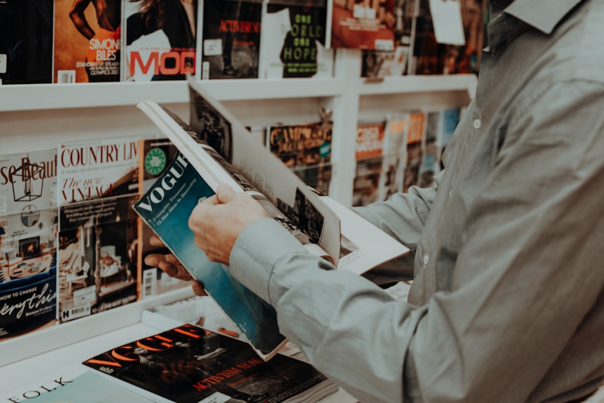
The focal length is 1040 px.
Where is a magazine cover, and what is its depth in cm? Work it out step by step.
Position in the image: (192, 258)
Opposite edges: (157, 180), (272, 354)
Span in the image = √((272 − 157)² + (354 − 180)²) = 209 px
Real span ≈ 26.7 cm
Distance = focal length × real span / span in the image = 1040 × 26.7 / 209 = 132.9 cm
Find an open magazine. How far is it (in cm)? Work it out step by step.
Position in the image: (267, 185)
Opposite edges: (139, 107), (363, 272)
Span in the image = √((363 − 139)² + (272 − 107)²) = 278 px
Real span ≈ 34.9 cm
Distance = focal length × real span / span in the image = 1040 × 34.9 / 278 = 130.6 cm
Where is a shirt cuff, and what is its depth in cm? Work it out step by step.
Position in the image: (261, 255)
Opposite edges: (246, 286), (277, 222)
Span in the image = √((277 − 246)² + (286 − 222)²) = 71 px
Real span ≈ 8.0 cm
Distance = focal length × real span / span in the image = 1040 × 8.0 / 71 = 117.2 cm
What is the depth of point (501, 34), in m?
1.124
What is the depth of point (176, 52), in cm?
156.9
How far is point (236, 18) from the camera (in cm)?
165.3
